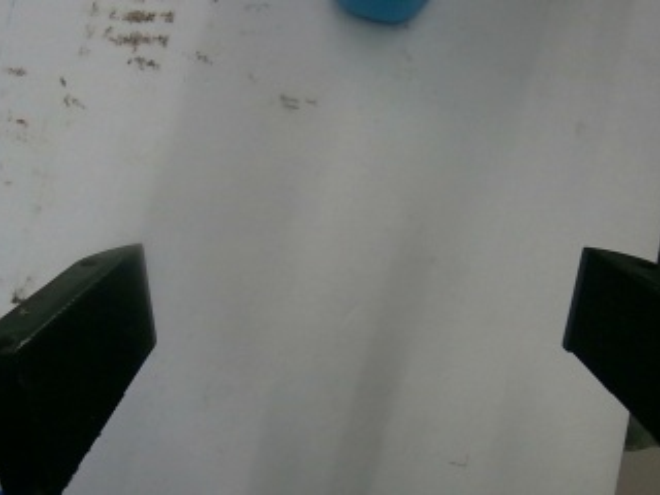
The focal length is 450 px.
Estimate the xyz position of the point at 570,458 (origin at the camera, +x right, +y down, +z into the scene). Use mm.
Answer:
(96, 85, 181)

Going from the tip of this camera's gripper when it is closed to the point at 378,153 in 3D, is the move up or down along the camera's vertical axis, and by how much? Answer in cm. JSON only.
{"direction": "up", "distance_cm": 4.8}

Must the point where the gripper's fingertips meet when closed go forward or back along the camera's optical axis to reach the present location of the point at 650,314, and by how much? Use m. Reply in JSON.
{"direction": "back", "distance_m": 0.040}

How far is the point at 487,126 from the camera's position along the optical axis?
7.60 inches

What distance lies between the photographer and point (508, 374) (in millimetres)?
184

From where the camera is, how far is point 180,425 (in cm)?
18.3

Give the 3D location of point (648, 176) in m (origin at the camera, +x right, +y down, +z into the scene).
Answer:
(0.133, -0.030, 0.191)

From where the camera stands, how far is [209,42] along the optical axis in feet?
0.647

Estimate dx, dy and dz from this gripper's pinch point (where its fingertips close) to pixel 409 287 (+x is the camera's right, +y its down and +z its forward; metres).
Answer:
(0.027, 0.009, 0.073)

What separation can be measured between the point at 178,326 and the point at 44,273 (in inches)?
2.52

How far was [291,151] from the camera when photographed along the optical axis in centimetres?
19.2

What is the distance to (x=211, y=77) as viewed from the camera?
7.70 inches

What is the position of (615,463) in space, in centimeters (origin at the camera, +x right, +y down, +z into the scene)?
(11.4, 8.6, 18.1)

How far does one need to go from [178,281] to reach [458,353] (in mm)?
121

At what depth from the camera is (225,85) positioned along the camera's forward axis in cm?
19.5

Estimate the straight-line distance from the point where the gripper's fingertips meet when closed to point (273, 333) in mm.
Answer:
83

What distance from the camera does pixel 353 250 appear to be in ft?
0.619

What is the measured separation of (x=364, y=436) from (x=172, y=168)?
0.139 m

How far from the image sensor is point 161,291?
0.616 ft

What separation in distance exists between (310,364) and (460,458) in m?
0.071

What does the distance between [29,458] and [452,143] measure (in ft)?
0.584

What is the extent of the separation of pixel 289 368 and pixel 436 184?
0.098 meters
